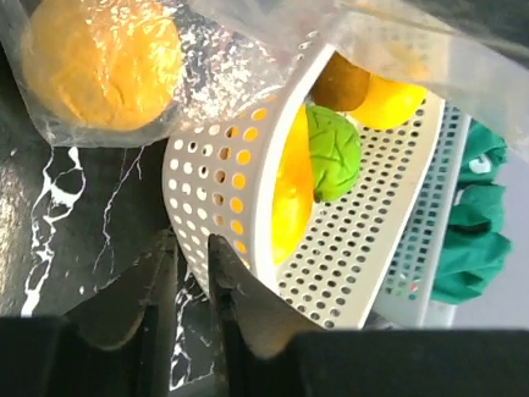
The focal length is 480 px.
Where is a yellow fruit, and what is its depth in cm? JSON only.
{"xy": [102, 49], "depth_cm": 17.7}
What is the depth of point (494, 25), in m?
0.14
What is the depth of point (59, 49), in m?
0.18
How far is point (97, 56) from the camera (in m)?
0.18
